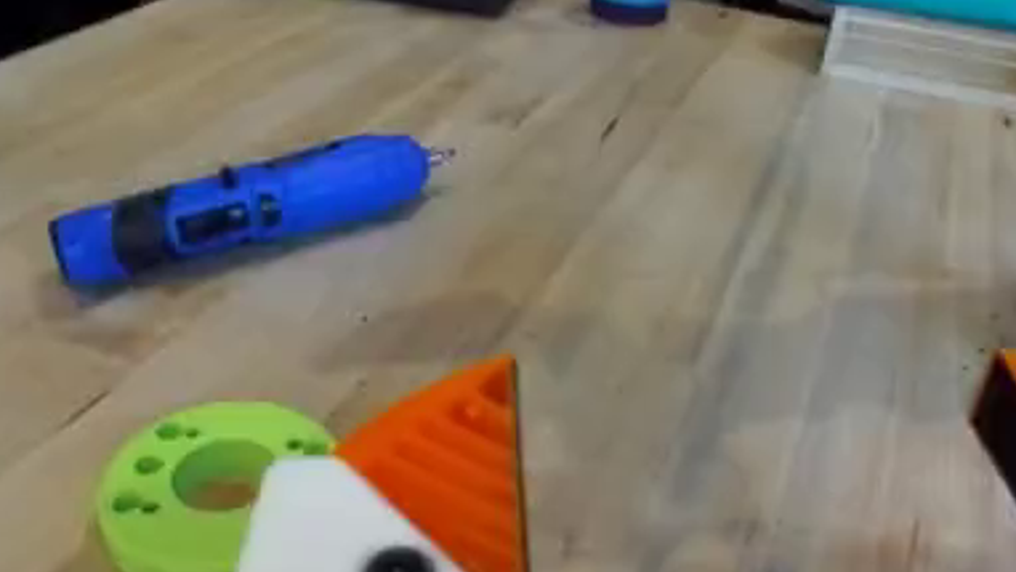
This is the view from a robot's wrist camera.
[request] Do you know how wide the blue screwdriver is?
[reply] 0.039m.
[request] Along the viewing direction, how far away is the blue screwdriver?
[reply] 0.515m.
